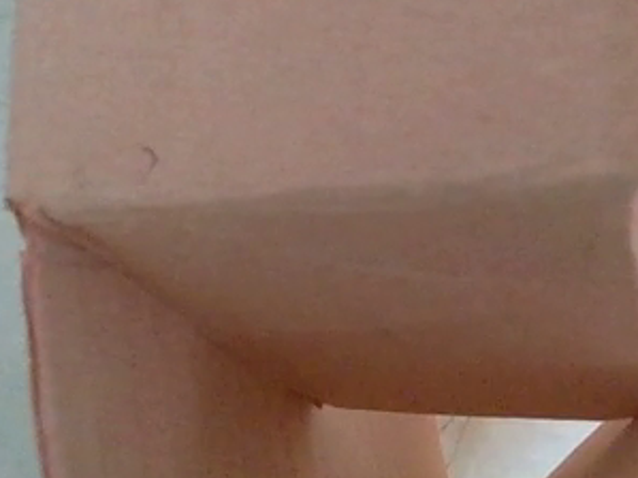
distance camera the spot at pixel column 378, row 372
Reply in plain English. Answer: The spot at pixel column 378, row 372 lies at roughly 0.069 meters from the camera.
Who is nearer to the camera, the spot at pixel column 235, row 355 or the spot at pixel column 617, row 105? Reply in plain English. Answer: From the camera's viewpoint, the closer of the spot at pixel column 235, row 355 and the spot at pixel column 617, row 105 is the spot at pixel column 617, row 105.
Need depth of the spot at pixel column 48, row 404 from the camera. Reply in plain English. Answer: In camera coordinates, the spot at pixel column 48, row 404 has a depth of 0.051 meters.
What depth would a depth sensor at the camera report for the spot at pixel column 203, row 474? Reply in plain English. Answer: Judging by eye, the spot at pixel column 203, row 474 is 0.062 meters from the camera.
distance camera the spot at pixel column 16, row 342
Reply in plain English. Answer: The spot at pixel column 16, row 342 appears at a camera distance of 0.134 meters.
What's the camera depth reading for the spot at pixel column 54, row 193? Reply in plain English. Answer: The camera is separated from the spot at pixel column 54, row 193 by 0.052 meters.
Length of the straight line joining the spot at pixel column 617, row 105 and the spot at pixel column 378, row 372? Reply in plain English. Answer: In the real scene, the spot at pixel column 617, row 105 and the spot at pixel column 378, row 372 are separated by 0.034 meters, point to point.
